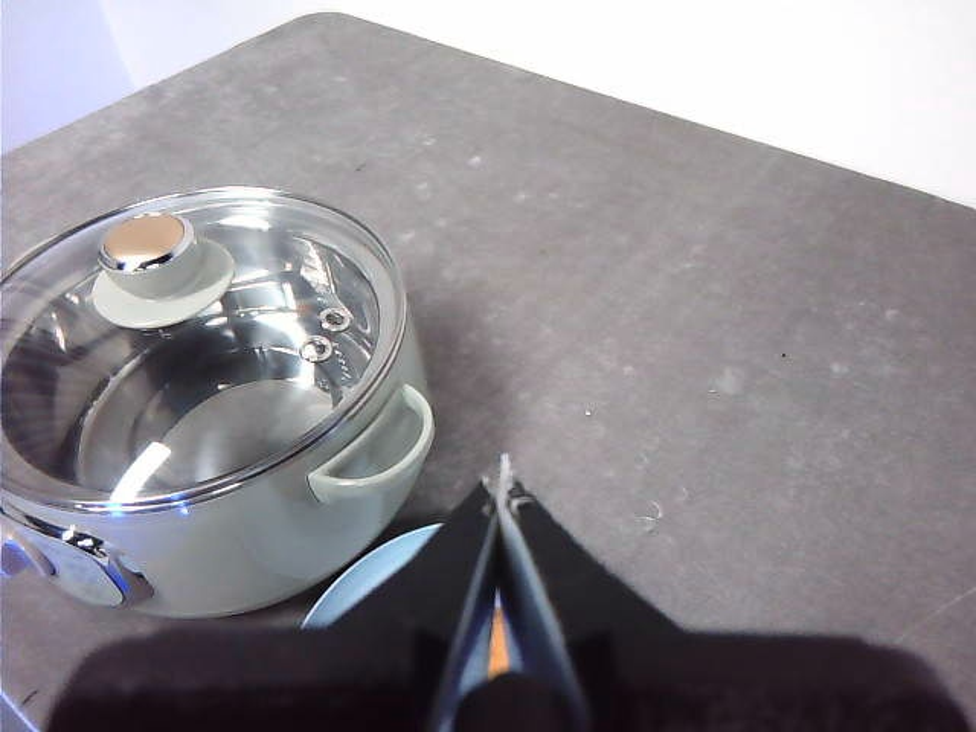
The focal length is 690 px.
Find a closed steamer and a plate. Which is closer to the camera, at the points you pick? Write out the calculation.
Closed steamer: at (229, 502), depth ≈ 30.8 cm
Plate: at (360, 577), depth ≈ 40.1 cm
Depths: 30.8 < 40.1
Closer to the camera: closed steamer
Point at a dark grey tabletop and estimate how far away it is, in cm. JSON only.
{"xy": [688, 275], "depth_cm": 59.9}
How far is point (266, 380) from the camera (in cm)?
50.2
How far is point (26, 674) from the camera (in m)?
0.38
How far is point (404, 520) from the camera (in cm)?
44.5
